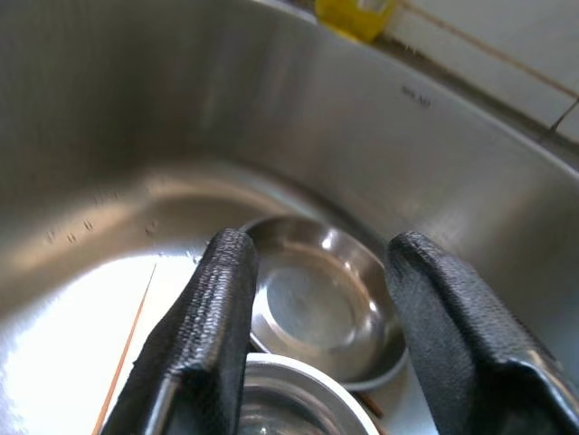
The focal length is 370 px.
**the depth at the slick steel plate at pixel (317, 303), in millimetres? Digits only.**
354

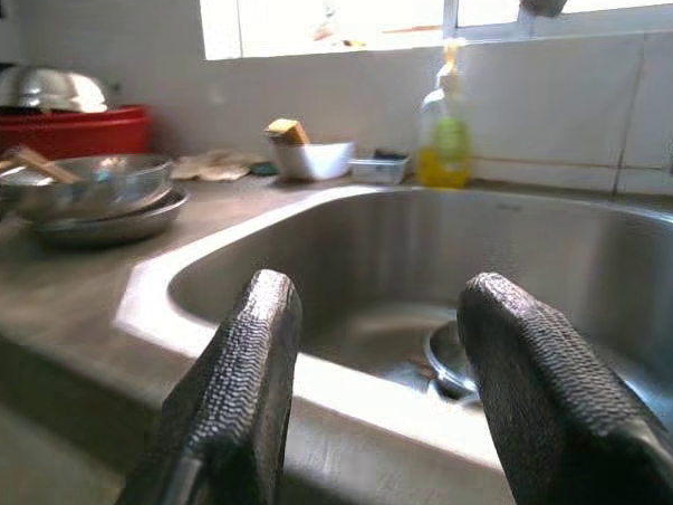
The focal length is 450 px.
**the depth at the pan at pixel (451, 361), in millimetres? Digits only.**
567

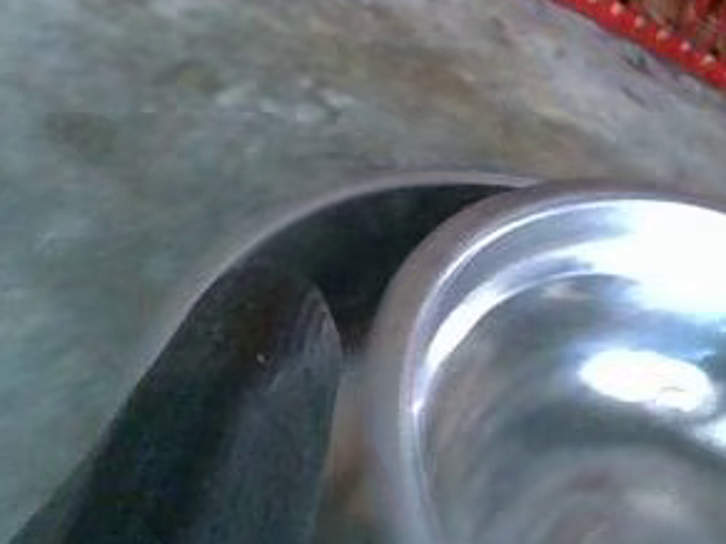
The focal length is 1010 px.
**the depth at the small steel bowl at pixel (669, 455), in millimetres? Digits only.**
188

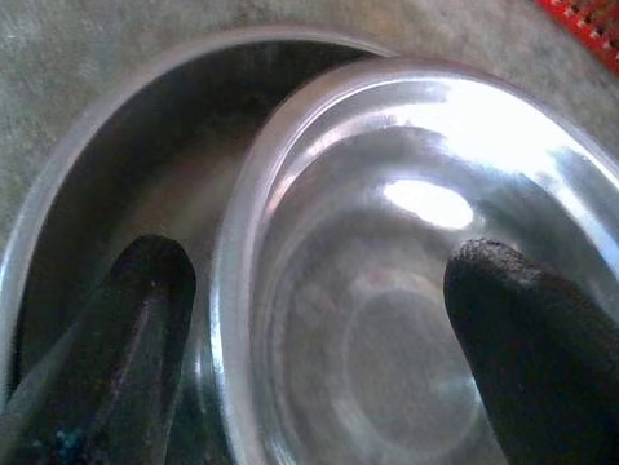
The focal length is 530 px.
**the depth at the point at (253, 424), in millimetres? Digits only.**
83

